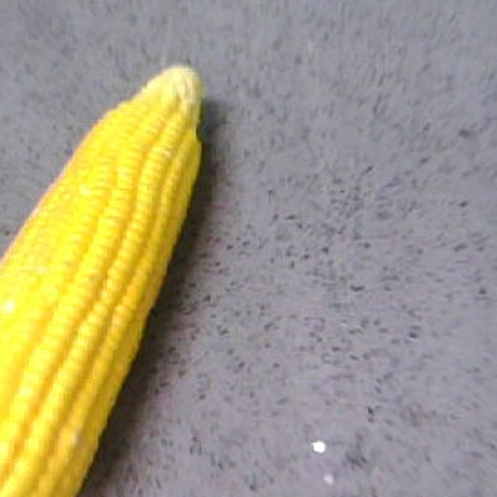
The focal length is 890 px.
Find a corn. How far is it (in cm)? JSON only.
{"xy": [9, 419], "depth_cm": 24.3}
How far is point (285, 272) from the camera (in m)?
0.309
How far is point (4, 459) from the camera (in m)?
0.237
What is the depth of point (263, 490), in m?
0.265
